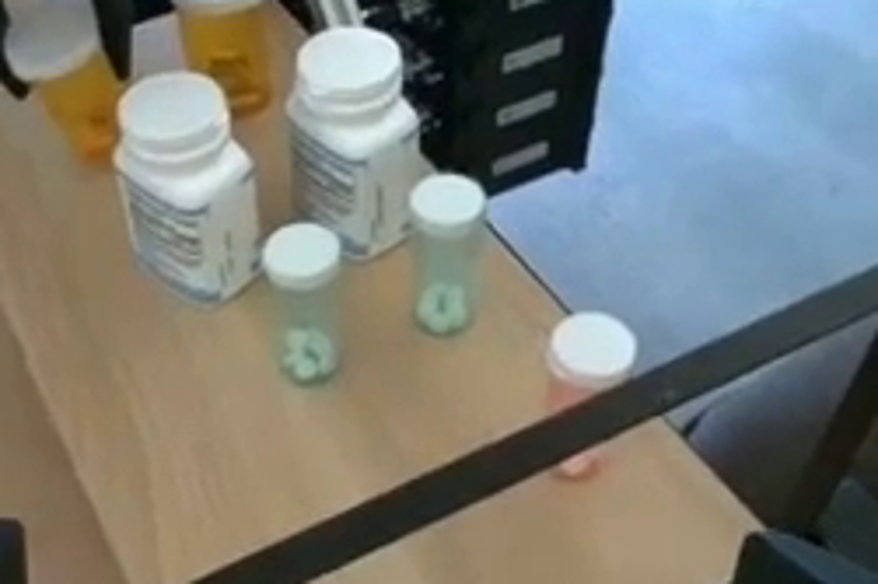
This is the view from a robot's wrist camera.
> The bottle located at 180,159 doesn't move. Which direction in the frame, up or down, does the white cap located at 592,340 have to travel to reach it?
up
> On the image's horizontal axis, does the white cap located at 592,340 fall left or right of the bottle?
right
> With fingers that open to 1.1 inches, is the bottle narrow enough for the gripper to close around it? Answer yes or no.
no
